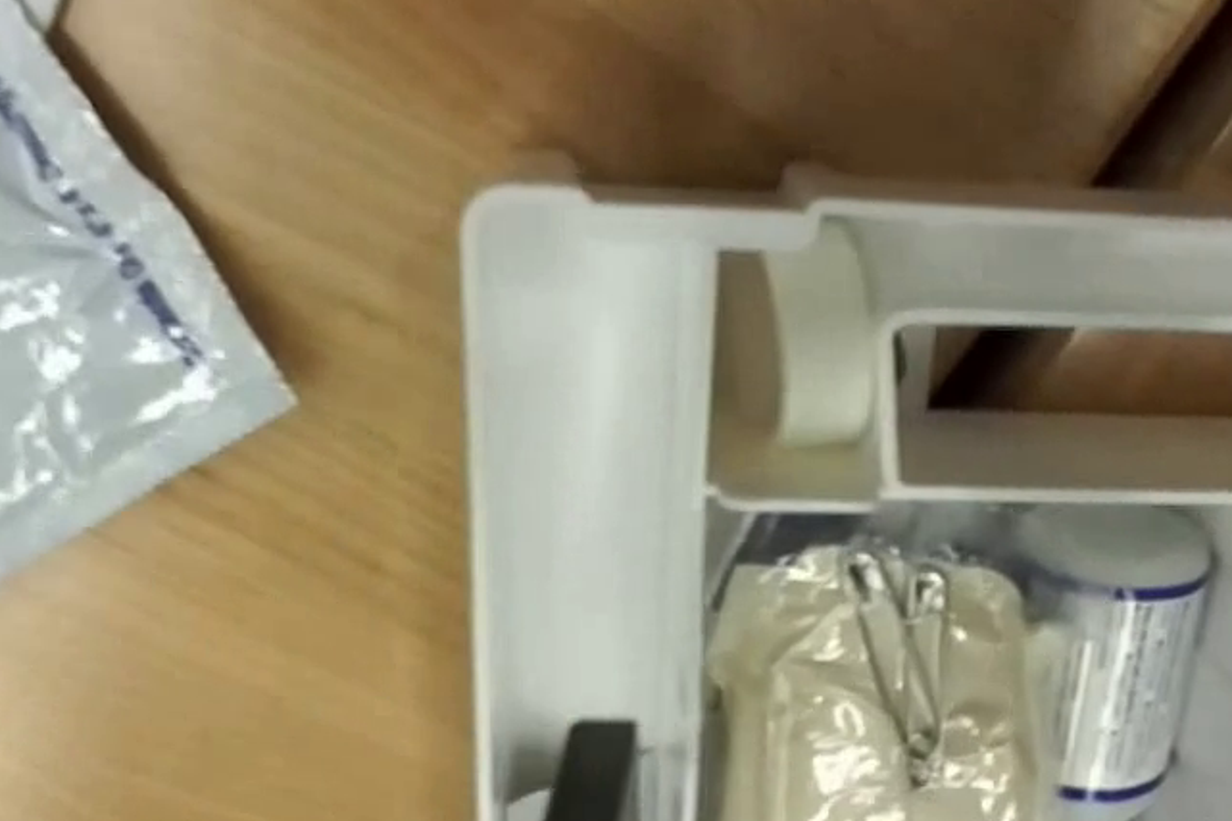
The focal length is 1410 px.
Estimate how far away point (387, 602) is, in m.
0.248
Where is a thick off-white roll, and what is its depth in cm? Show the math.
Location: (819, 341)
Edges: (817, 224), (834, 444)
Size in the image = √((834 - 817)² + (444 - 224)²) = 221 px
Physical size ≈ 3.0 cm
Depth = focal length · physical size / size in the image = 1410 · 3.0 / 221 = 19.1 cm
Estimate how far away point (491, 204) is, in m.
0.178
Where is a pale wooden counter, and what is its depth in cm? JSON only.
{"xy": [346, 641], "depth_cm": 25.1}
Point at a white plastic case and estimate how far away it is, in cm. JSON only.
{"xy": [1231, 460], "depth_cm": 22.7}
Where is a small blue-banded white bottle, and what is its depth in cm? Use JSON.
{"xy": [1129, 668], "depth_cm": 22.7}
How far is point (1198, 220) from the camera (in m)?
0.191
